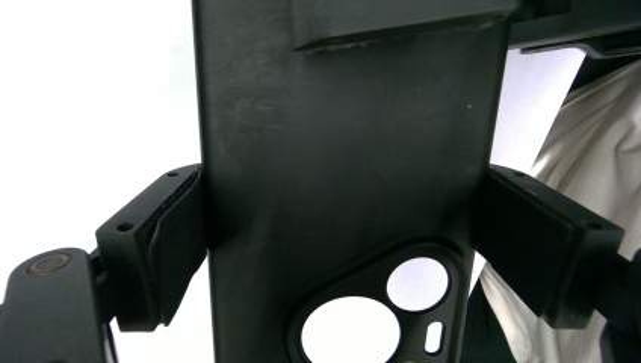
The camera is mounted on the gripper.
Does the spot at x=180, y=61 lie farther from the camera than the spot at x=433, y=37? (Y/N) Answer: Y
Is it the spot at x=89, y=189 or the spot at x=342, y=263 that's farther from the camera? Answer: The spot at x=89, y=189
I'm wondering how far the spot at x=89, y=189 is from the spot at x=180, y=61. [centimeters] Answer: 9.5 cm
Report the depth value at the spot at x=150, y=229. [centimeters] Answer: 6.2 cm
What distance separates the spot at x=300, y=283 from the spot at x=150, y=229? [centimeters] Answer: 4.0 cm
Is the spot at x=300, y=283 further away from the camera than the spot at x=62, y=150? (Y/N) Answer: N
